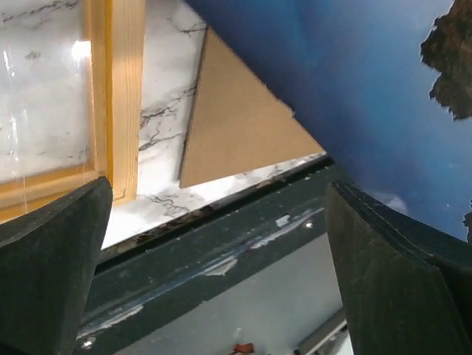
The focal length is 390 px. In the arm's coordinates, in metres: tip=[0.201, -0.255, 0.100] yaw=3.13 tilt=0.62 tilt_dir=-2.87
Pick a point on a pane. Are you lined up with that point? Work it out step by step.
Pane: pixel (1, 110)
Spot straight below the gripper: (144, 103)
Error right in the image ≈ -0.059 m
Error up in the image ≈ 0.008 m
Image right, in the arm's axes = (cos(yaw), sin(yaw)) = (cos(3.13), sin(3.13)) = (-1.000, 0.012)
Image up, in the arm's axes = (-sin(yaw), cos(yaw)) = (-0.012, -1.000)
Move = error right · image right + error up · image up = -0.059 · (-1.000, 0.012) + 0.008 · (-0.012, -1.000) = (0.059, -0.009) m
Goal = tip + move = (0.201, -0.255) + (0.059, -0.009) = (0.260, -0.264) m
Length of the move = √(0.059² + (-0.009)²) = 0.060 m
Lined up (within 0.02 m)? 0.060 ≥ 0.02, so no
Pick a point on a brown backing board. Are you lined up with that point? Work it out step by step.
Brown backing board: pixel (243, 131)
Spot straight below the gripper: (144, 103)
Error right in the image ≈ 0.071 m
Error up in the image ≈ -0.061 m
Image right, in the arm's axes = (cos(yaw), sin(yaw)) = (cos(3.13), sin(3.13)) = (-1.000, 0.012)
Image up, in the arm's axes = (-sin(yaw), cos(yaw)) = (-0.012, -1.000)
Move = error right · image right + error up · image up = 0.071 · (-1.000, 0.012) + (-0.061) · (-0.012, -1.000) = (-0.070, 0.062) m
Goal = tip + move = (0.201, -0.255) + (-0.070, 0.062) = (0.131, -0.193) m
Length of the move = √((-0.070)² + 0.062²) = 0.094 m
Lined up (within 0.02 m)? 0.094 ≥ 0.02, so no
